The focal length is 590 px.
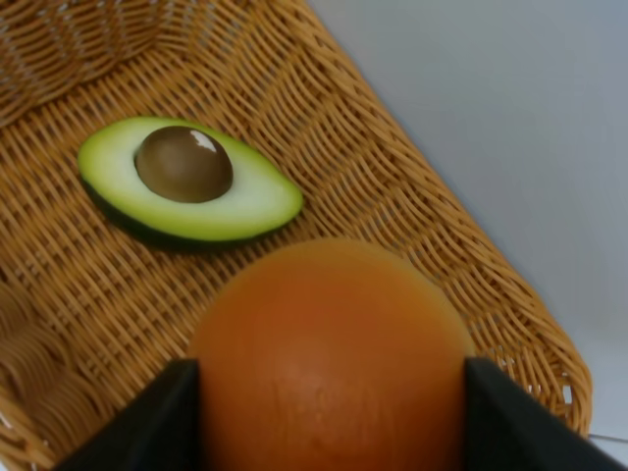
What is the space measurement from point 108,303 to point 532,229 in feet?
0.595

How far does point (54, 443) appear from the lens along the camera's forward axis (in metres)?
0.194

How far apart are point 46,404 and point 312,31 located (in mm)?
175

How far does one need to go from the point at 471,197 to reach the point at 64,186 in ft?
0.576

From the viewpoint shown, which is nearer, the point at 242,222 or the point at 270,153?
the point at 242,222

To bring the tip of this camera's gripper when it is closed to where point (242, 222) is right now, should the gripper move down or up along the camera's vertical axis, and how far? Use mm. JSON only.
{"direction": "up", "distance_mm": 38}

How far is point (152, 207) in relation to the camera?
220mm

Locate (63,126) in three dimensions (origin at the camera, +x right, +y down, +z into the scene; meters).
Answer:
(-0.108, -0.049, 0.259)

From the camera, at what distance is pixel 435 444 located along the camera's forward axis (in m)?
0.101

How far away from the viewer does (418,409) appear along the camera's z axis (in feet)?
0.327

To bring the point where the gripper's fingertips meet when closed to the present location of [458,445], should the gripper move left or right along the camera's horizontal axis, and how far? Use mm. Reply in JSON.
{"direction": "right", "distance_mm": 22}

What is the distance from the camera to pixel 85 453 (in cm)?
8.0

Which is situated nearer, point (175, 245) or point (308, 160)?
point (175, 245)

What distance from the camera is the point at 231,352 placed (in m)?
0.105

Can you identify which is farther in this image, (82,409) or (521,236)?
(521,236)

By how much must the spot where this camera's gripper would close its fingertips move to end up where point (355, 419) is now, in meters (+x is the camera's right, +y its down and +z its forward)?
(0.002, -0.002, -0.024)

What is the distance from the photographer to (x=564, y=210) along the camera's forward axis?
9.37 inches

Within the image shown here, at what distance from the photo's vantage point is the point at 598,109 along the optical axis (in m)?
0.202

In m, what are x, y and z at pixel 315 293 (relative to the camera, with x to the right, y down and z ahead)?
(0.000, 0.010, 0.106)

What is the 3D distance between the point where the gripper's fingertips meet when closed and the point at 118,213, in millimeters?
130

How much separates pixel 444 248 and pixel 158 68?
0.514 ft

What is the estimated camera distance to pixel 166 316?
0.258m

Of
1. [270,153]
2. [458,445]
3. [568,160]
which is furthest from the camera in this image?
[270,153]

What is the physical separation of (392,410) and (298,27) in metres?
0.190

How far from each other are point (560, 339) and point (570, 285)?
24 millimetres

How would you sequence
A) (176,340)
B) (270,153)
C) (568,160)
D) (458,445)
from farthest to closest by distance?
1. (270,153)
2. (176,340)
3. (568,160)
4. (458,445)

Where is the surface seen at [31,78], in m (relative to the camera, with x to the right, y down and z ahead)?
(-0.114, -0.065, 0.243)
